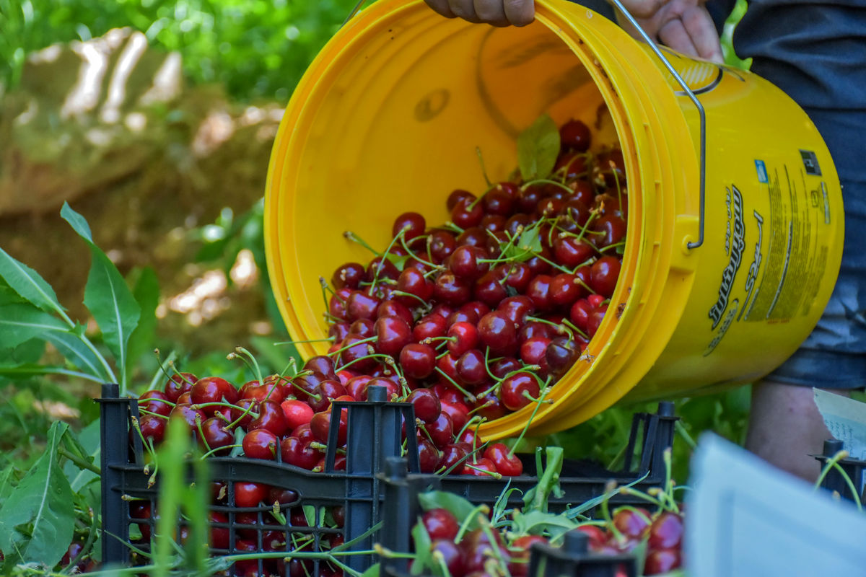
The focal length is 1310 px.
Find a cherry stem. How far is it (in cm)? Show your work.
Pixel: (531, 417)
Edges: (508, 458), (549, 377)
Size in pixels = sqrt((549 - 508)^2 + (458 - 377)^2) = 91 px
Real size ≈ 5.2 cm
Depth = focal length * real size / size in pixels = 1310 * 5.2 / 91 = 74.9 cm
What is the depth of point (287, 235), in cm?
89.3
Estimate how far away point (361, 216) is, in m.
0.959
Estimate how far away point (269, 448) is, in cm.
69.2
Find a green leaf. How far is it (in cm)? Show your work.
Pixel: (107, 294)
Edges: (64, 203), (125, 387)
Size in pixels = sqrt((125 - 64)^2 + (387 - 203)^2) = 194 px
Real size ≈ 13.0 cm
Depth = focal length * real size / size in pixels = 1310 * 13.0 / 194 = 87.8 cm
